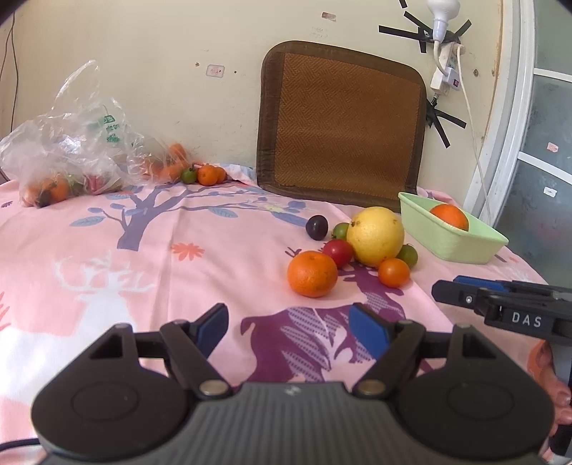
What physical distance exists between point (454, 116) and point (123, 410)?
80.6 centimetres

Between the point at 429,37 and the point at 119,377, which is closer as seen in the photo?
the point at 119,377

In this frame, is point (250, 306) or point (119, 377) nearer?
point (119, 377)

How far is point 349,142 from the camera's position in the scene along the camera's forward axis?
529 mm

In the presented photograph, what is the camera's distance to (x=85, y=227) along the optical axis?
0.229m

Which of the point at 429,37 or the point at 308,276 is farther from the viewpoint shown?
the point at 429,37

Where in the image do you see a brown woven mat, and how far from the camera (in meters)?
(343, 121), 0.507 meters

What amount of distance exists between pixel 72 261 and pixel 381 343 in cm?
24.8

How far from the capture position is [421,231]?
37.9 centimetres

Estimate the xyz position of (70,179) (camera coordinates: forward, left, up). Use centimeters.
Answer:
(28.3, 32.8, 9.8)

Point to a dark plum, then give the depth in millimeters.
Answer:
[317,226], 309 millimeters

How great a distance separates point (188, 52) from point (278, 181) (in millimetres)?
332

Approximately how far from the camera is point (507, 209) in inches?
22.30

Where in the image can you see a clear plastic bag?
(67, 150)

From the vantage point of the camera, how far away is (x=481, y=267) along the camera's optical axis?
0.346 meters

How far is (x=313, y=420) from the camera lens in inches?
1.89

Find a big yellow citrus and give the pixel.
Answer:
(374,236)

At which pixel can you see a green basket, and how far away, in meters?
[439, 236], 0.333 meters

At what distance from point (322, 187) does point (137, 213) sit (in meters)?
0.369

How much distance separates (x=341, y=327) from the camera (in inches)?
7.38

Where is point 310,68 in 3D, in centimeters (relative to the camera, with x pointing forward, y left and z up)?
(43.7, -3.5, 34.8)

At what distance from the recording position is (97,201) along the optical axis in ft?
0.955

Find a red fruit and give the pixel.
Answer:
[337, 252]
